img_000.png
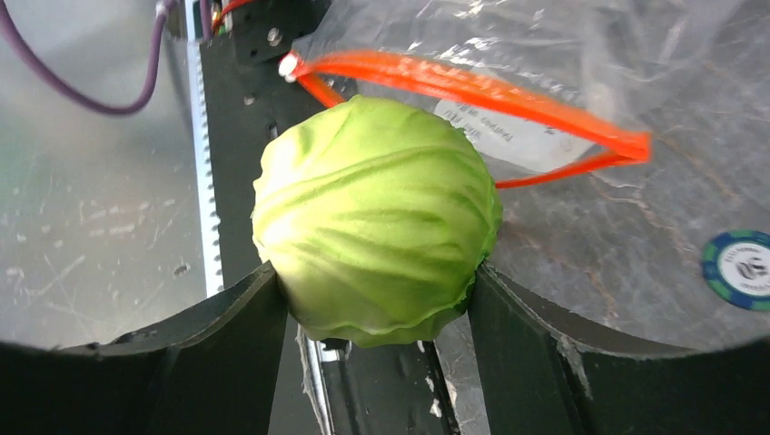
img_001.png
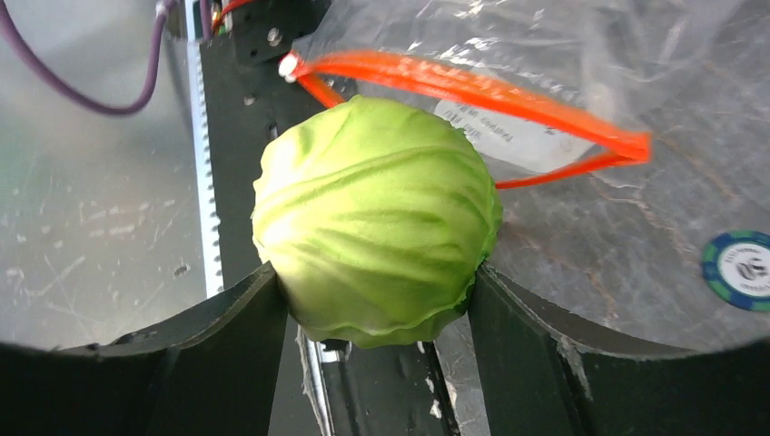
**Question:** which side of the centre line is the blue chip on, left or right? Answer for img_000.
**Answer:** right

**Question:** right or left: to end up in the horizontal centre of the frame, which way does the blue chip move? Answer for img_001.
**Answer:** left

